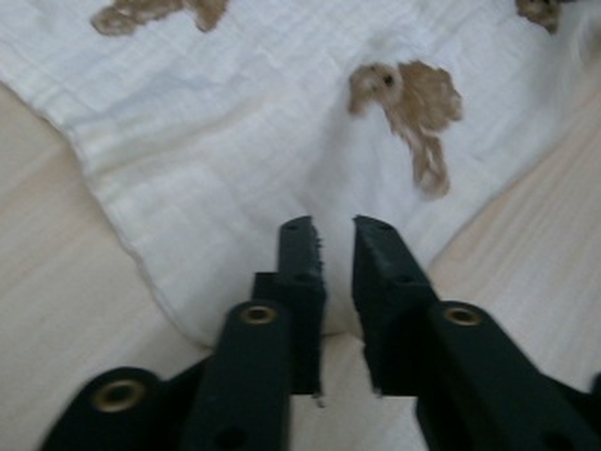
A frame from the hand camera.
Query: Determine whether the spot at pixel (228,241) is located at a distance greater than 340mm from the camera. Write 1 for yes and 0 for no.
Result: 0
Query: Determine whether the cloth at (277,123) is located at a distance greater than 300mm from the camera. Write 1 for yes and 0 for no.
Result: 0
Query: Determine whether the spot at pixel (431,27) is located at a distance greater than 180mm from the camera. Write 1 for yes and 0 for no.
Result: 1
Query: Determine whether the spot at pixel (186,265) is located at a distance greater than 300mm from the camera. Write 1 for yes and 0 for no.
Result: 0
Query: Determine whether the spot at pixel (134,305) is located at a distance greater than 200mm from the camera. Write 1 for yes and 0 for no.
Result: 0
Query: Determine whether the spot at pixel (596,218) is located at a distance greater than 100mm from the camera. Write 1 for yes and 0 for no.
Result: 1
